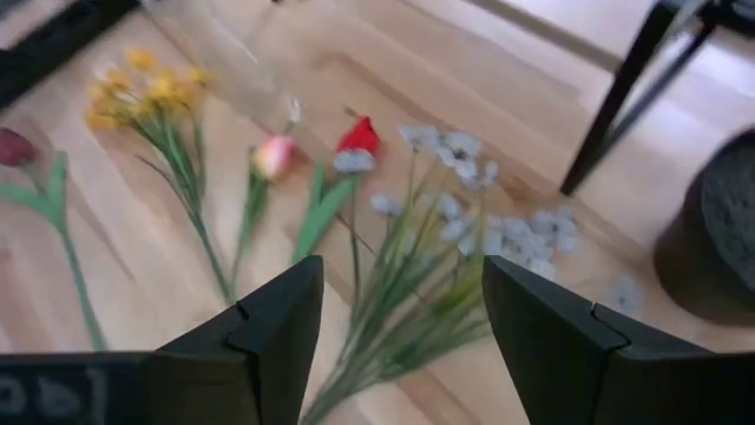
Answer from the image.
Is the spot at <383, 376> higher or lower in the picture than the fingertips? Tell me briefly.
The spot at <383, 376> is lower in the picture.
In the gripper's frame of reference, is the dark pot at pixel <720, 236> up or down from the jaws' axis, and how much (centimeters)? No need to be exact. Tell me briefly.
It's 3 cm down in the gripper's frame.
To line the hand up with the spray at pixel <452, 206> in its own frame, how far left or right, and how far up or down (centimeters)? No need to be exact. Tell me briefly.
Go 5 cm right and 6 cm down.
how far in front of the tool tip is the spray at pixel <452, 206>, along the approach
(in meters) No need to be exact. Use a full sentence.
In the gripper's forward direction, the gap from the tips to the spray at pixel <452, 206> measures 0.21 m.
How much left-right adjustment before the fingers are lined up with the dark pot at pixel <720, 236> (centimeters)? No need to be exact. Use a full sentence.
In the left-right direction, the dark pot at pixel <720, 236> is displaced from the claw by 17 cm right.
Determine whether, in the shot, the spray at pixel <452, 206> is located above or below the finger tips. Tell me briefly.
In the shot, the spray at pixel <452, 206> is above the finger tips.
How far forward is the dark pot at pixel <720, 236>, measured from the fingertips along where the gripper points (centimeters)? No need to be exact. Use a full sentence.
The forward offset of the dark pot at pixel <720, 236> from the gripper's fingertips along the tool axis is 9 cm.
